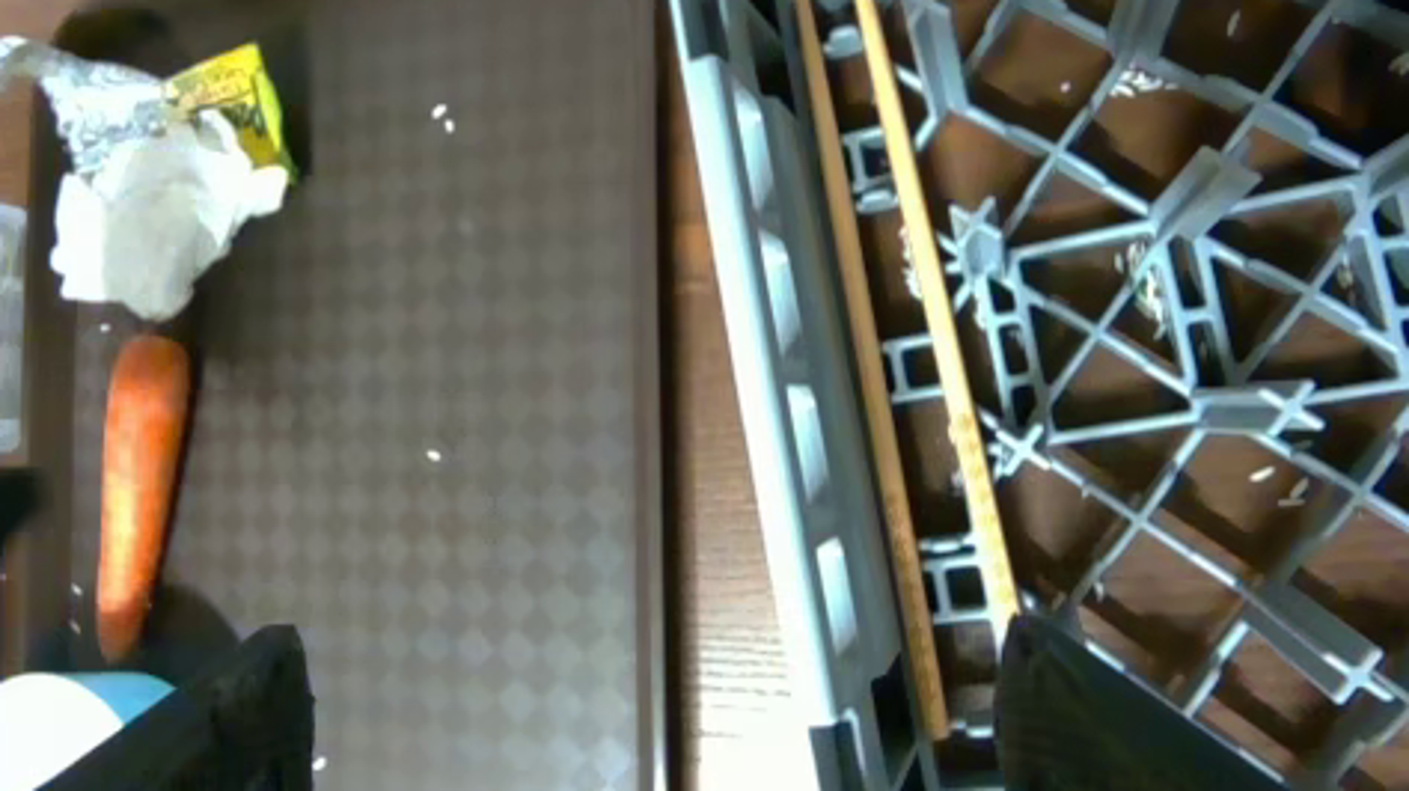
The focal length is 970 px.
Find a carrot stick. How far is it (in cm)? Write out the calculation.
Location: (147, 414)
Edge pixels: (122, 656), (154, 337)
Size in pixels = sqrt((154 - 122)**2 + (656 - 337)**2) = 321 px
Real size ~ 13.4 cm
Distance = focal length * real size / size in pixels = 970 * 13.4 / 321 = 40.5 cm
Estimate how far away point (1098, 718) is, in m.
0.08
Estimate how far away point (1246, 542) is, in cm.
27.3
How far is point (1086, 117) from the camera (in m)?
0.28
